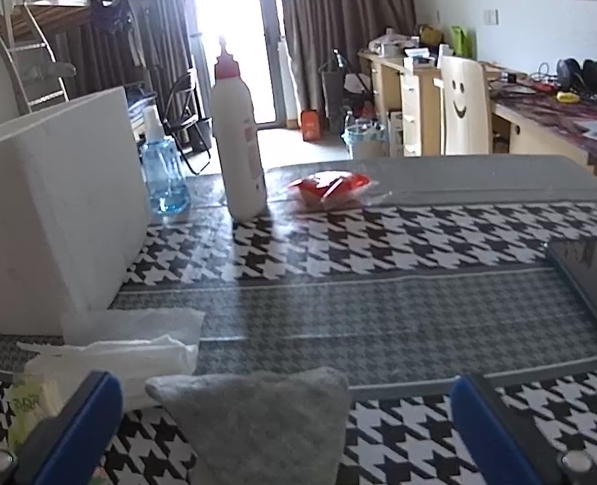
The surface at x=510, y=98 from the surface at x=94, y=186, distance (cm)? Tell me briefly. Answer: Approximately 104.6 cm.
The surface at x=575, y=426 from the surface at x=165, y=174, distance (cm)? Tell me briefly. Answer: Approximately 45.6 cm.
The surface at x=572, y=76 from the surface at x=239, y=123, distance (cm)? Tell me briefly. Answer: Approximately 116.2 cm.
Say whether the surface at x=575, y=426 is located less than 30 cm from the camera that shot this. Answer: yes
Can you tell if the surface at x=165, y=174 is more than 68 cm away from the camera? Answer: no
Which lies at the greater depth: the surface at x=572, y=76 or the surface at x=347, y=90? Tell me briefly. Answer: The surface at x=347, y=90 is more distant.
